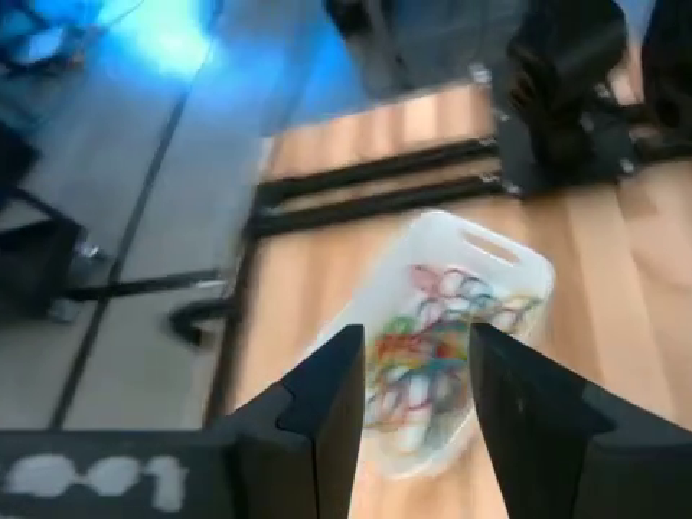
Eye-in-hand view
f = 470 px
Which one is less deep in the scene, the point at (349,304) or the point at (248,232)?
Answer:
the point at (349,304)
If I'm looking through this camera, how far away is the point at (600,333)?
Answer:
~14.0 in
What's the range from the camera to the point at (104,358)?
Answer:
~68.8 in
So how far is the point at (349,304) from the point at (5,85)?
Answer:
~145.4 in
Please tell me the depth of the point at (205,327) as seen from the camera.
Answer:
~19.9 in
